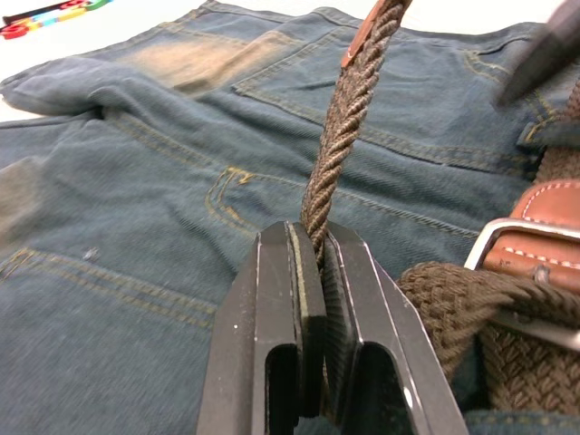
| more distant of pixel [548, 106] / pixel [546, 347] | pixel [548, 106] |
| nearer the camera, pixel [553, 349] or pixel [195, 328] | pixel [553, 349] |
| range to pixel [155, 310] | 16 cm |
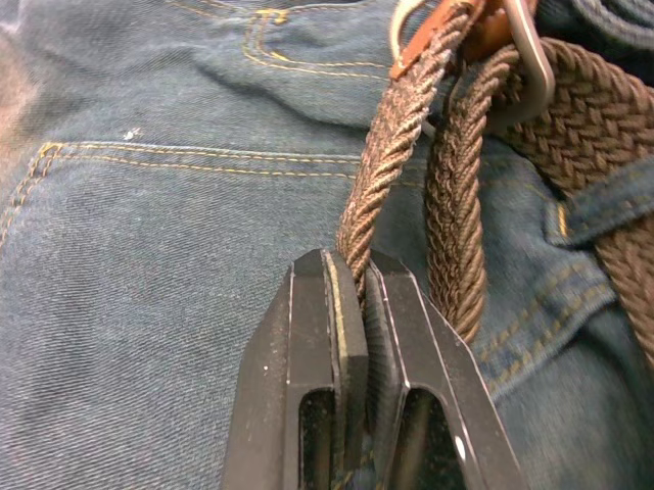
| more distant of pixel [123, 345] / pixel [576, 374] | pixel [123, 345] |
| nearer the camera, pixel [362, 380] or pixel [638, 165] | pixel [362, 380] |
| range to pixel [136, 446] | 10 cm |
